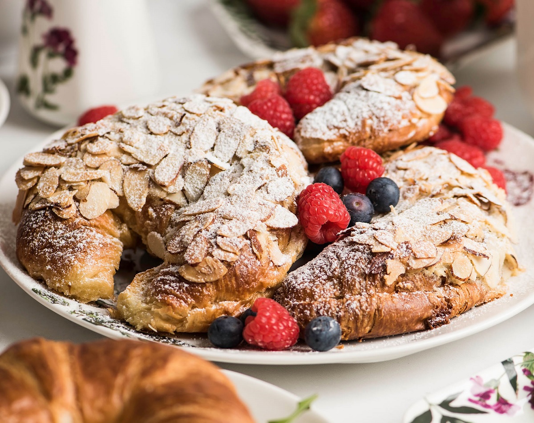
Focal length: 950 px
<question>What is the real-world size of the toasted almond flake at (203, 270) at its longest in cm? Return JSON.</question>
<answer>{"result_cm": 1.9}</answer>
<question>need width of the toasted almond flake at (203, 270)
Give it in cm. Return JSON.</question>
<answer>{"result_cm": 0.9}</answer>
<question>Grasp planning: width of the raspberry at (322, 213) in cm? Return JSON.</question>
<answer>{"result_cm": 2.0}</answer>
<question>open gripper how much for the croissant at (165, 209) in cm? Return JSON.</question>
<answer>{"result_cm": 12.0}</answer>
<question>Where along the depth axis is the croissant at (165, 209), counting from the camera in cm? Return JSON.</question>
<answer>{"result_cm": 40.8}</answer>
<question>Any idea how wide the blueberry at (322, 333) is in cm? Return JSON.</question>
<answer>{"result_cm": 1.4}</answer>
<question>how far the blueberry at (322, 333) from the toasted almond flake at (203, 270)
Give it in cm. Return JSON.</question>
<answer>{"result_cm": 5.3}</answer>
